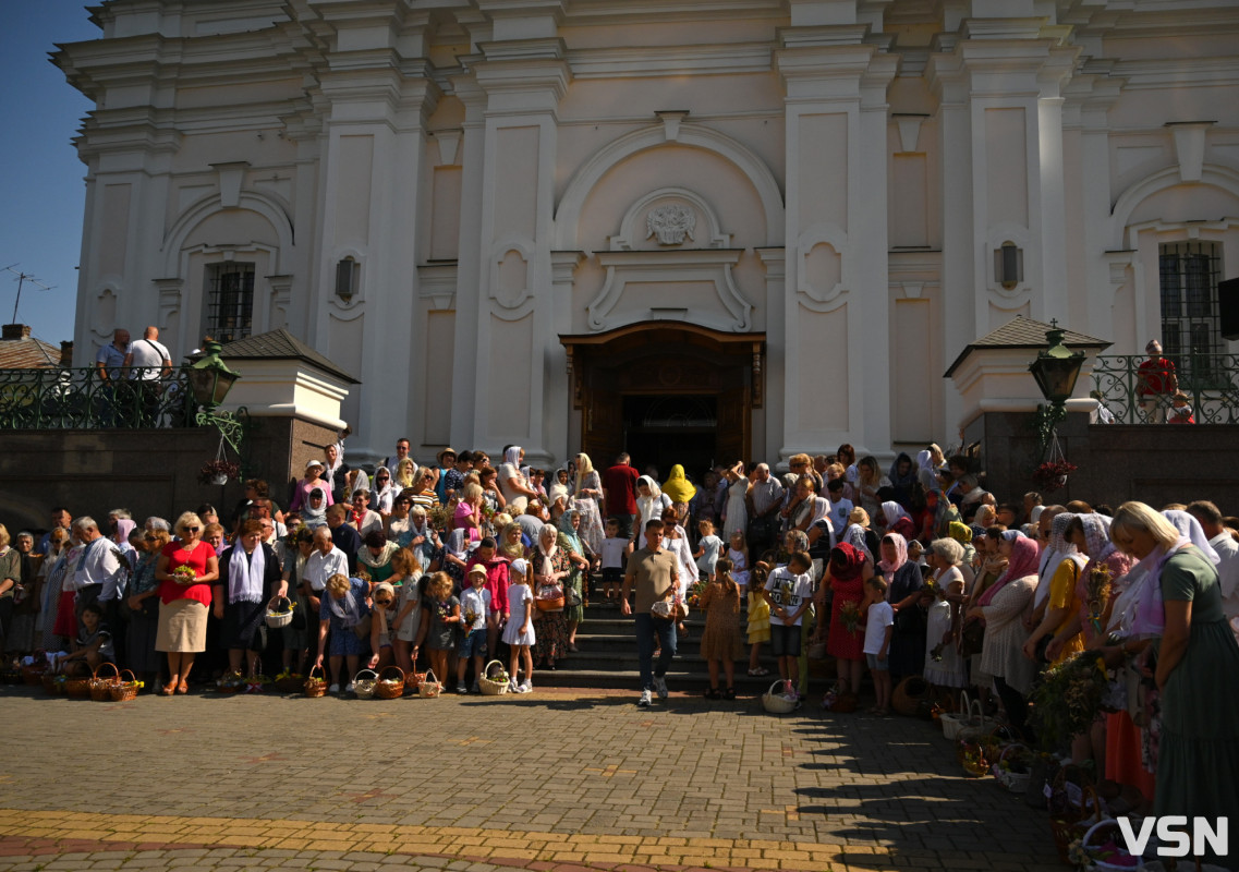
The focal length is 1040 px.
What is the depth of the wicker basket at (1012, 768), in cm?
677.7
